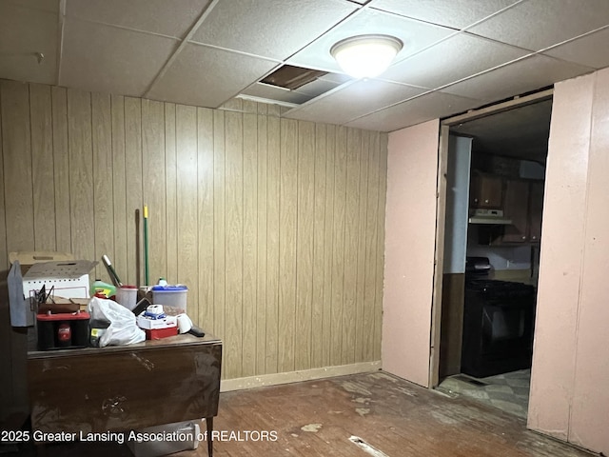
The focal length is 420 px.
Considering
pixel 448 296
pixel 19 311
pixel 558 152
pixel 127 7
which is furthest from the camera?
pixel 448 296

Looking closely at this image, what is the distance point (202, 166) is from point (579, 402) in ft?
10.2

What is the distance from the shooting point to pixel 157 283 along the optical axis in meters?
3.27

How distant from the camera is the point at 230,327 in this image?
3.56 m

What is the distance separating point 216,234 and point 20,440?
1840mm

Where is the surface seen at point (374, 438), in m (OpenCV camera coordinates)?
(0.46, 1.38, 2.77)

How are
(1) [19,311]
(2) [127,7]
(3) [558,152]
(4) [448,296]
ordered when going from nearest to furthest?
(2) [127,7], (1) [19,311], (3) [558,152], (4) [448,296]

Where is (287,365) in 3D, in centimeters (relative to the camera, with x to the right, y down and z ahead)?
(-15, 124, 381)

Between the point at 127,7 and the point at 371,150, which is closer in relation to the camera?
the point at 127,7

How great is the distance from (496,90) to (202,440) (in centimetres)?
306

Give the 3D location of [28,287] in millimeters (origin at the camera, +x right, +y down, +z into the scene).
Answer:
(-1569, 332, 2385)

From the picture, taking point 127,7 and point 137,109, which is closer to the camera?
point 127,7

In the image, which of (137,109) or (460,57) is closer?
(460,57)

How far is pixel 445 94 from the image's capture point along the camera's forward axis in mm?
3031

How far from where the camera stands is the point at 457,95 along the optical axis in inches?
120

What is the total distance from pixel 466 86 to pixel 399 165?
1312mm

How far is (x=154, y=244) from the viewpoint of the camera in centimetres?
327

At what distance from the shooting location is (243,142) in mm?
3566

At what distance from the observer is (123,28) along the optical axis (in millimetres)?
2076

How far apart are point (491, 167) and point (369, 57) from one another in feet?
10.8

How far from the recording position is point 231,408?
3.19 metres

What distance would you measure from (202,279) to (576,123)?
2.90 metres

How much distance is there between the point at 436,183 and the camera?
3709 millimetres
